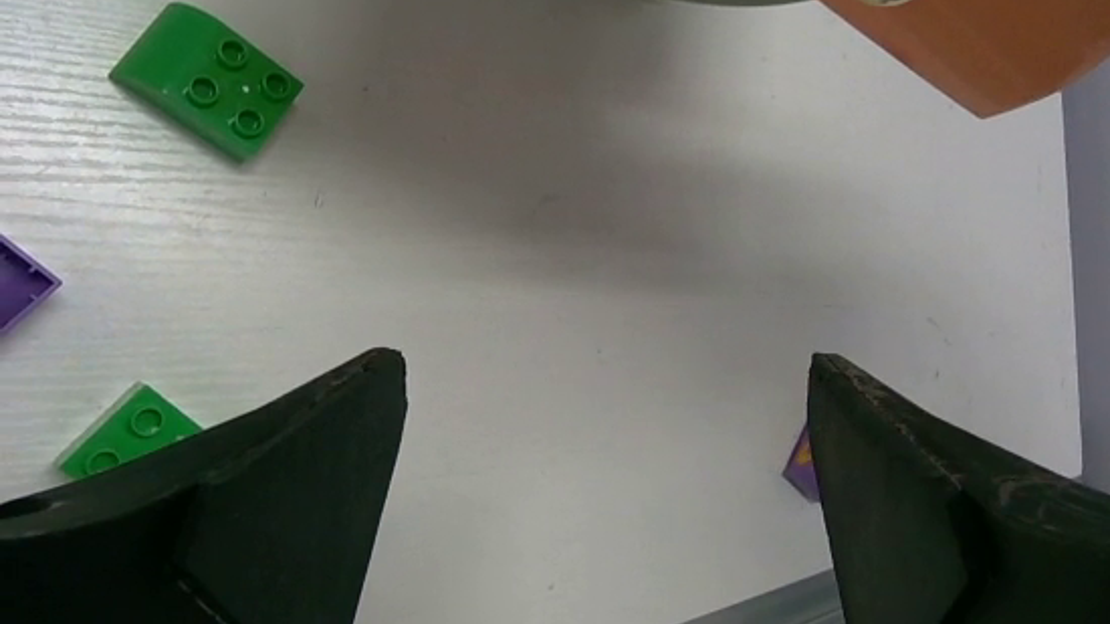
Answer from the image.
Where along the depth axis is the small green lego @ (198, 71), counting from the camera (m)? about 0.25 meters
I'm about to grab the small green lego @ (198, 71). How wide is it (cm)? about 3 centimeters
